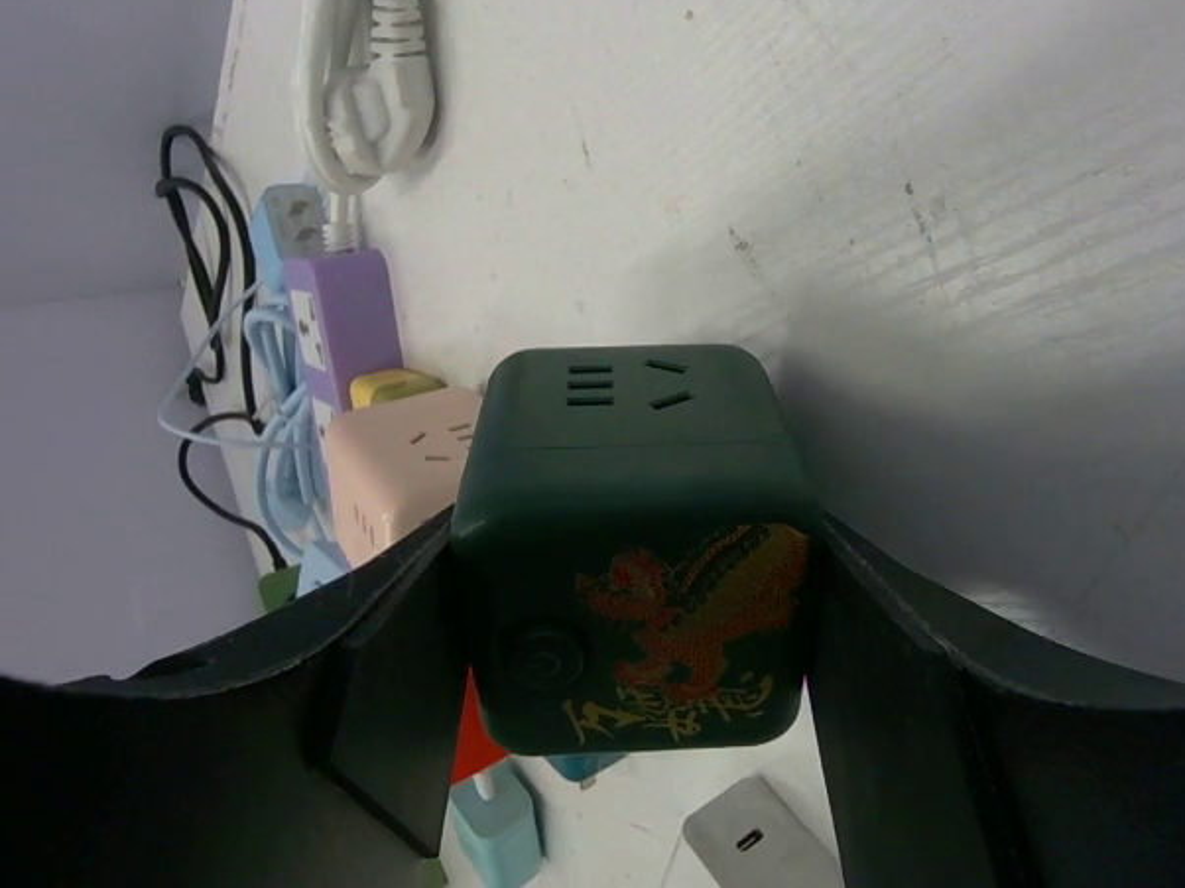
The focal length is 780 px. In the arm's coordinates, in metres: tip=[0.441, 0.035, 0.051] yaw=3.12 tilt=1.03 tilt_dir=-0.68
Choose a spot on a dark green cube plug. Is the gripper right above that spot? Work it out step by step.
Dark green cube plug: at (636, 522)
Where the gripper would land: (779, 475)
Gap right in the image ~ 0.028 m (measured parallel to the ground, though from here the point appears left of the landing spot)
Gap up in the image ~ 0.017 m (measured parallel to the ground, though from here the point appears below the landing spot)
Image right, in the arm's axes = (cos(yaw), sin(yaw)) = (cos(3.12), sin(3.12)) = (-1.000, 0.022)
Image up, in the arm's axes = (-sin(yaw), cos(yaw)) = (-0.022, -1.000)
Move = gap right * image right + gap up * image up = 0.028 * (-1.000, 0.022) + 0.017 * (-0.022, -1.000) = (-0.028, -0.016) m
New position = tip + move = (0.441, 0.035) + (-0.028, -0.016) = (0.413, 0.019) m
Length of the move = sqrt((-0.028)**2 + (-0.016)**2) = 0.032 m
Lined up (within 0.02 m)? 0.032 >= 0.02, so no
